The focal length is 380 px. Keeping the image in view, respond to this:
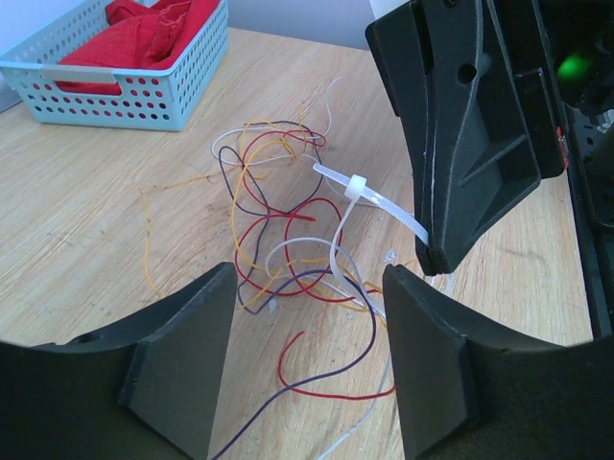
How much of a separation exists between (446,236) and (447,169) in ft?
0.089

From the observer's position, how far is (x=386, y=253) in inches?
13.63

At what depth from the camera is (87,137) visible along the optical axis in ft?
1.518

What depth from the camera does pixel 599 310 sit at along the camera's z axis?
0.311m

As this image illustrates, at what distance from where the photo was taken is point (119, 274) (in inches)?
12.73

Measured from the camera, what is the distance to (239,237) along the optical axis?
35.6cm

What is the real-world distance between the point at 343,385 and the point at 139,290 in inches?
7.20

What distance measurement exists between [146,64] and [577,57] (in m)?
0.447

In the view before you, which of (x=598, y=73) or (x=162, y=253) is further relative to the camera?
(x=162, y=253)

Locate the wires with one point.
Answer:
(270, 213)

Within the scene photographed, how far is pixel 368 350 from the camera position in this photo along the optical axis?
0.922 feet

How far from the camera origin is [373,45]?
18.5cm

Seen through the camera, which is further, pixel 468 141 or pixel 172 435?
pixel 468 141

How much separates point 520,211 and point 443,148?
291 mm

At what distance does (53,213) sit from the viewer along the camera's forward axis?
0.372m

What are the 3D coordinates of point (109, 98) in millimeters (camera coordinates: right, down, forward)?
(-234, -157, 441)

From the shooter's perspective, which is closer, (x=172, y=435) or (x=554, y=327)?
(x=172, y=435)

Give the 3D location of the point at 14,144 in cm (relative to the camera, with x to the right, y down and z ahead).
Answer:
(-35.4, -10.5, 44.9)
